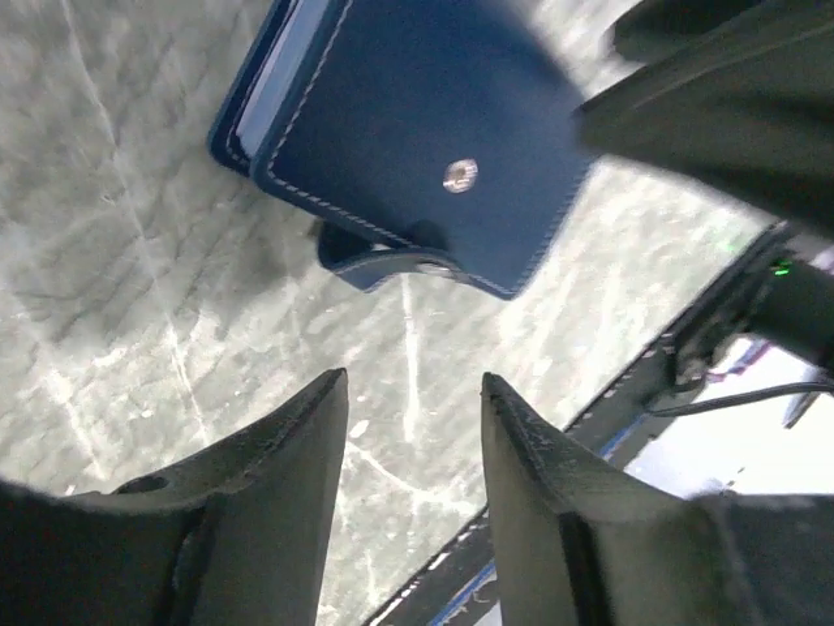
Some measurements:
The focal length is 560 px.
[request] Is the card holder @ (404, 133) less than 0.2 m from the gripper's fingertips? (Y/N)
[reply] Y
